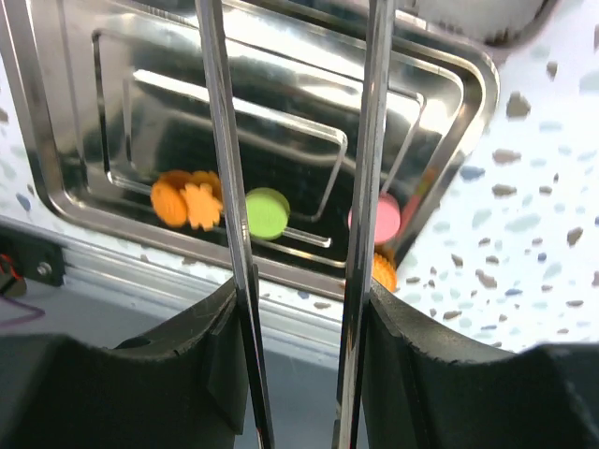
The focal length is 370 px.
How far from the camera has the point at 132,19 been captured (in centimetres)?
24.9

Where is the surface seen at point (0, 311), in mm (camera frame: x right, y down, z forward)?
(-422, 113, 501)

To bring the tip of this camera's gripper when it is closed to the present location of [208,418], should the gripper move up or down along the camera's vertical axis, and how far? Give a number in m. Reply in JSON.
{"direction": "down", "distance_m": 0.020}

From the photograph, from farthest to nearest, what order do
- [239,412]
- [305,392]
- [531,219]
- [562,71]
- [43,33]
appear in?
[305,392] → [531,219] → [43,33] → [562,71] → [239,412]

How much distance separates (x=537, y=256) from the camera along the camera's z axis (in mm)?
331

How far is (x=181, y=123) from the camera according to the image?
292 mm

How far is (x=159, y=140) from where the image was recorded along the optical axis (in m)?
0.305

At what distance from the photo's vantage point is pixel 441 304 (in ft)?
1.265

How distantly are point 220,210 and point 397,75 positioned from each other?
7.21 inches

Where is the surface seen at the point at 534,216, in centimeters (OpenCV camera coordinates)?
(19.1, -1.1, 30.6)

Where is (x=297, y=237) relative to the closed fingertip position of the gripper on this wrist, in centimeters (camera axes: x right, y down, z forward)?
(-0.8, -1.1, 20.3)

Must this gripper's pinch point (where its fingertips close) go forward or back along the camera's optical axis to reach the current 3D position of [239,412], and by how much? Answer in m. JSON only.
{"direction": "back", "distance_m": 0.045}

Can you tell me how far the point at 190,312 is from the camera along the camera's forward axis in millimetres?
95

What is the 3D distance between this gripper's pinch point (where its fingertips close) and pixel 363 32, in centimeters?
17.2

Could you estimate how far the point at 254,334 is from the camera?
4.59 inches

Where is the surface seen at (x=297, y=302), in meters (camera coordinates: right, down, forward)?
(-0.011, 0.081, 0.413)

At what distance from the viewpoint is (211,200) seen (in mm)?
320

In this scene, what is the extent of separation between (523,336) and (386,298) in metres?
0.377

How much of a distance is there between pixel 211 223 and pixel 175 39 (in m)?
0.149

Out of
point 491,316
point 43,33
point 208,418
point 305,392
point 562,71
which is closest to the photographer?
point 208,418

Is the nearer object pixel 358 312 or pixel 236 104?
pixel 358 312

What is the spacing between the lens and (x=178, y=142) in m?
0.304

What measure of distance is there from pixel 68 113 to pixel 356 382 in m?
0.314

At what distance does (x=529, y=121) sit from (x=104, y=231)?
0.384 metres

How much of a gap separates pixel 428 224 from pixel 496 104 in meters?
0.115

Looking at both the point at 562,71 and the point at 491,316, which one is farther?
the point at 491,316
